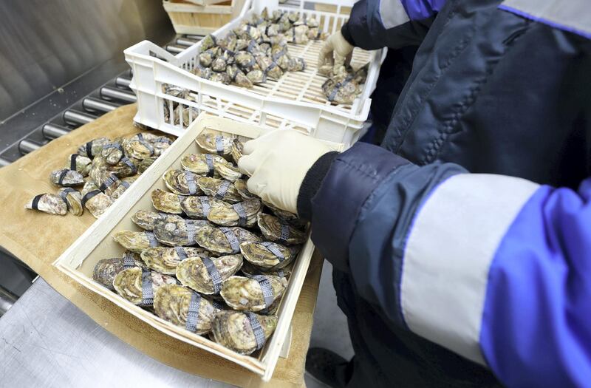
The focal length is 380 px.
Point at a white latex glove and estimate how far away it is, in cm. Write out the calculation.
Location: (280, 165)
Edge pixels: (253, 193), (308, 136)
Span in the image = √((308 - 253)² + (193 - 136)²) = 79 px
Real span ≈ 11.2 cm
Depth = focal length × real span / span in the image = 380 × 11.2 / 79 = 53.9 cm
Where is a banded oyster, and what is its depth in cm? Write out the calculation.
Location: (184, 308)
Edge pixels: (154, 293), (212, 321)
Span in the image = √((212 - 154)² + (321 - 293)²) = 64 px
Real span ≈ 8.1 cm
Depth = focal length × real span / span in the image = 380 × 8.1 / 64 = 48.1 cm
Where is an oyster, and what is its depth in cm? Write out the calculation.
Location: (253, 292)
Edge pixels: (219, 294), (287, 287)
Span in the image = √((287 - 219)² + (294 - 287)²) = 68 px
Real span ≈ 8.7 cm
Depth = focal length × real span / span in the image = 380 × 8.7 / 68 = 48.6 cm
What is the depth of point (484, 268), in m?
0.30
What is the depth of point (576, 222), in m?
0.28
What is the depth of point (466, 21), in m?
0.41
